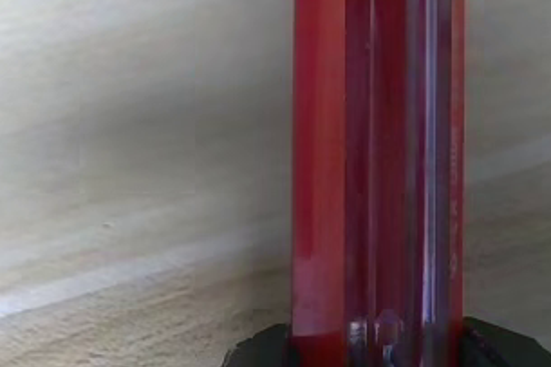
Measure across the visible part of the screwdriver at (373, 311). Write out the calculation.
Actual span ≈ 2.2 cm
Endpoints: (293, 311), (461, 312)
Span in the image = √((461 - 293)² + (312 - 311)²) = 168 px
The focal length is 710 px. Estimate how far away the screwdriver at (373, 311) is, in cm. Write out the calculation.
Depth = focal length × actual span / span in the image = 710 × 2.2 / 168 = 9.3 cm
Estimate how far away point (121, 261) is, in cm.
11.0
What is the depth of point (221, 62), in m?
0.11
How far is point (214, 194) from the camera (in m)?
0.11
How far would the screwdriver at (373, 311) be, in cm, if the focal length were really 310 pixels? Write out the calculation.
Depth = focal length × actual span / span in the image = 310 × 2.2 / 168 = 4.1 cm
